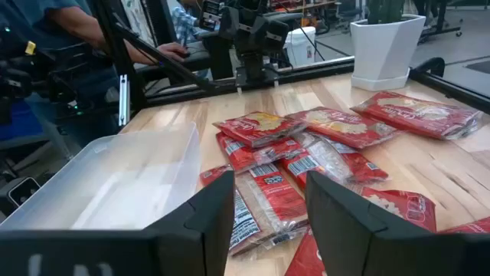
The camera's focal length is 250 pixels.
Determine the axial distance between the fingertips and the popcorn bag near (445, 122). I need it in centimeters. 27.0 centimeters
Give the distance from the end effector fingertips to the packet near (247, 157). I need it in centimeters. 25.9 centimeters
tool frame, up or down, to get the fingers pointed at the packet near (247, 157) down
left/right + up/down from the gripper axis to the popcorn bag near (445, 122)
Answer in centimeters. 29.5 centimeters right / 5.3 centimeters down
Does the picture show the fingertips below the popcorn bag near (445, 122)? yes
